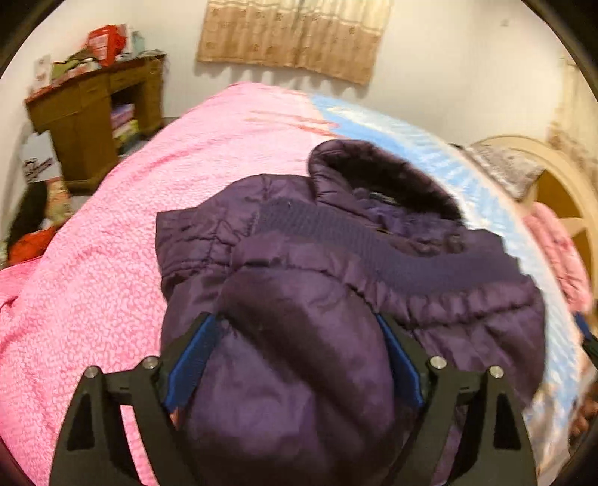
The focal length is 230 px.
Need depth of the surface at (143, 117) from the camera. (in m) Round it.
1.27
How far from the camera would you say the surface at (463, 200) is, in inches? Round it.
19
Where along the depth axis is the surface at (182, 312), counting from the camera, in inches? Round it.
5
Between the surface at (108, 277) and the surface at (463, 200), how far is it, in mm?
729
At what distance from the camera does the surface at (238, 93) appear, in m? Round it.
0.70
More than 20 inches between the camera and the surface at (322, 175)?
No
